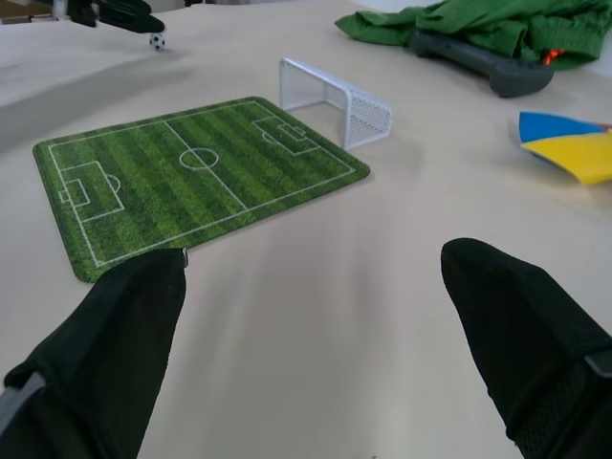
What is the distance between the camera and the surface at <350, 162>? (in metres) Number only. 0.33
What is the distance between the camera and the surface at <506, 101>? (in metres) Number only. 0.47
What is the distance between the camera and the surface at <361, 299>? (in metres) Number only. 0.22
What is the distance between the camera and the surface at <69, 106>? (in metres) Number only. 0.40
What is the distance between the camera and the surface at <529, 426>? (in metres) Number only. 0.07
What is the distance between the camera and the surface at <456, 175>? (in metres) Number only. 0.33
